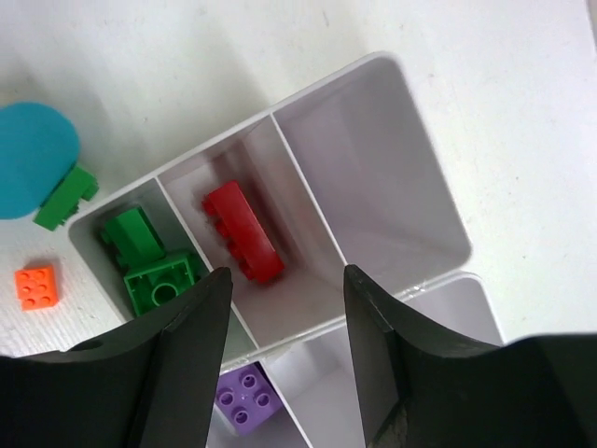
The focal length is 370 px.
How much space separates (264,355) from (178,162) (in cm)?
9.6

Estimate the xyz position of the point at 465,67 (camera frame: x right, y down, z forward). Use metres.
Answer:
(0.140, -0.135, 0.310)

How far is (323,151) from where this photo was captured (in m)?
0.227

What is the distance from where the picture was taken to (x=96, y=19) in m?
0.220

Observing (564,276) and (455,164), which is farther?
(564,276)

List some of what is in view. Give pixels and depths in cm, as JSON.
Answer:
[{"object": "purple brick", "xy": [244, 397], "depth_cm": 22.3}, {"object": "tray", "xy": [326, 82], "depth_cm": 14.0}, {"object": "red brick", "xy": [242, 233], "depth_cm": 22.6}]

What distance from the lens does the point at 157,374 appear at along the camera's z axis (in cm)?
7.1

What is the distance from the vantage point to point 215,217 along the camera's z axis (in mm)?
245

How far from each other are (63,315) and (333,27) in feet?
0.877

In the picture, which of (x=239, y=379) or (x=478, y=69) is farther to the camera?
(x=478, y=69)

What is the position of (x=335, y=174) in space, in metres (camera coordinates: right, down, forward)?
(0.022, -0.033, 0.229)

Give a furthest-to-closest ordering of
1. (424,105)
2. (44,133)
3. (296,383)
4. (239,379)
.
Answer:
1. (424,105)
2. (296,383)
3. (239,379)
4. (44,133)

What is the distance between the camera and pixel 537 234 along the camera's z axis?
0.353 meters

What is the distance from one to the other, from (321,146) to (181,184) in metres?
0.094

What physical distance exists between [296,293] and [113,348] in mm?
145

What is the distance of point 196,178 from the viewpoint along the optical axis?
0.243 meters

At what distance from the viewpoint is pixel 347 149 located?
7.87 inches

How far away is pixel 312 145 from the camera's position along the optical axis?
0.237 metres
